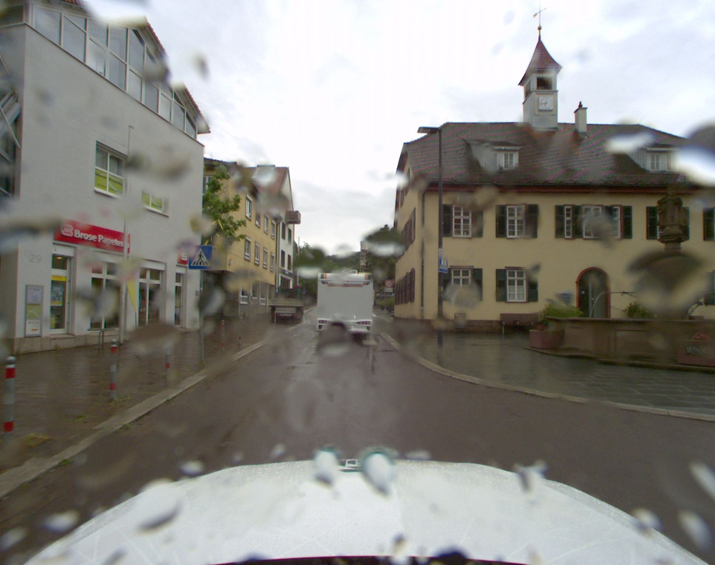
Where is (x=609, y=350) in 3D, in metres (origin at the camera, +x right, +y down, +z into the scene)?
(6.25, 1.68, 10.52)

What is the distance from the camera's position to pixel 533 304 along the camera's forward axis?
2001 cm

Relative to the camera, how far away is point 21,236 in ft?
36.3

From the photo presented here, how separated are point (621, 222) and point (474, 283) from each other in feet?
25.4

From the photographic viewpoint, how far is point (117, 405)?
20.1 ft

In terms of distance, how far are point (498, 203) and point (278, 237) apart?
2863 centimetres

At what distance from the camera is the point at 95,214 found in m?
13.4

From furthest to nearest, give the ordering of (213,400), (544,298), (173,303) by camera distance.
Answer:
(544,298), (173,303), (213,400)

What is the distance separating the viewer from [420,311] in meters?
20.4

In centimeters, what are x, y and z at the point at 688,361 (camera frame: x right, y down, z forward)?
(694, 165, 892)

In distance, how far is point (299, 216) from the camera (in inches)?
1921

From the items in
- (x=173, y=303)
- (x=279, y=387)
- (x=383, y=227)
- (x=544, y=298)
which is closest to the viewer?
(x=279, y=387)

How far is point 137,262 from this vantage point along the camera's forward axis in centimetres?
1517

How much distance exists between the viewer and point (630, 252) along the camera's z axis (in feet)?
67.5

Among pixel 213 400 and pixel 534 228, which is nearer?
pixel 213 400

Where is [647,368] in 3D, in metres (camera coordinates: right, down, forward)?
(6.21, 1.83, 9.10)

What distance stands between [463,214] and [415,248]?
282 centimetres

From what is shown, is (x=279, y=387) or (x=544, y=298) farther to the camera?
(x=544, y=298)

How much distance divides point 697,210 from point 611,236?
169 inches

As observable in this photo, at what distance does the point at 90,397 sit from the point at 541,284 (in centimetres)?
1934

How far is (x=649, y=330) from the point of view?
9982 millimetres

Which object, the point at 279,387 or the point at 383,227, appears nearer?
the point at 279,387

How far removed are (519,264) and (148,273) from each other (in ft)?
53.2
